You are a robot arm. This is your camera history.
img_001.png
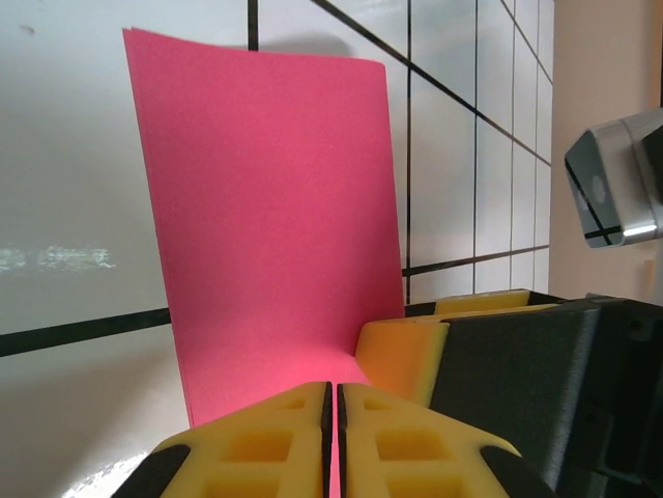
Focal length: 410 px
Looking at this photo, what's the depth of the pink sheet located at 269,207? 12.5 cm
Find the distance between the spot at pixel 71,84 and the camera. 8.1 cm
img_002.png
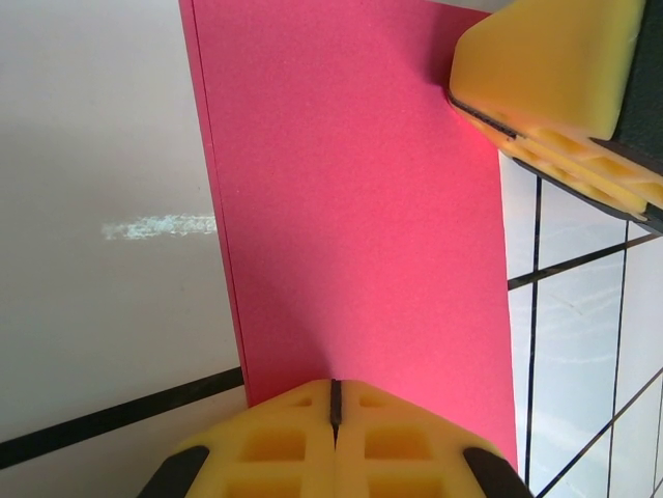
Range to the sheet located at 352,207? 9.6 cm
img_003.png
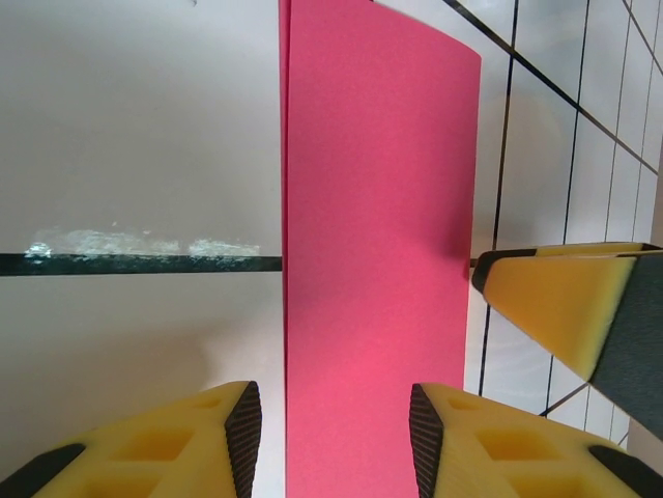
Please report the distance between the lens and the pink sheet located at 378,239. 13.8 cm
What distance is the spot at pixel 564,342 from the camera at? 11.4 cm
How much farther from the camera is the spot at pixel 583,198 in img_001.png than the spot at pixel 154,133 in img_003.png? 7.4 cm
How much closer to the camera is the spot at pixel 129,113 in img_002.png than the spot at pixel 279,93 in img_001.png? 6.1 cm
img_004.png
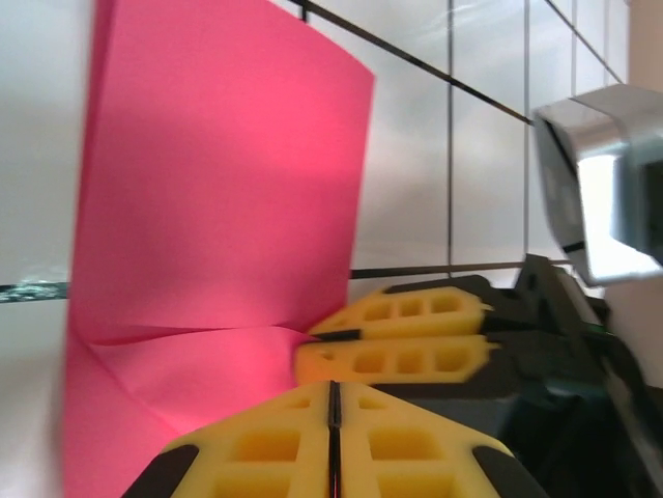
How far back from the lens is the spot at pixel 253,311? 13.6 cm
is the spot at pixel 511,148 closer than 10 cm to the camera no
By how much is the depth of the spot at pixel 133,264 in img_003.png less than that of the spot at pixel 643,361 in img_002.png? 17.2 cm
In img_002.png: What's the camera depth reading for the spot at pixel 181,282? 7.3 cm
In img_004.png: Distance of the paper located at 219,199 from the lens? 12.7 cm
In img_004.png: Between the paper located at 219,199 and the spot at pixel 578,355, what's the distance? 11.2 cm
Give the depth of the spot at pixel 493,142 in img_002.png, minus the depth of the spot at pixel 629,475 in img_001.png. 2.4 cm
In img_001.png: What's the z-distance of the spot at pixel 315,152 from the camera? 14.0 cm
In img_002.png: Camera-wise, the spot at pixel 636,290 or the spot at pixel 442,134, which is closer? the spot at pixel 442,134
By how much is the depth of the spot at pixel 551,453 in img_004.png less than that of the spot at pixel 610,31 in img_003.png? 18.4 cm
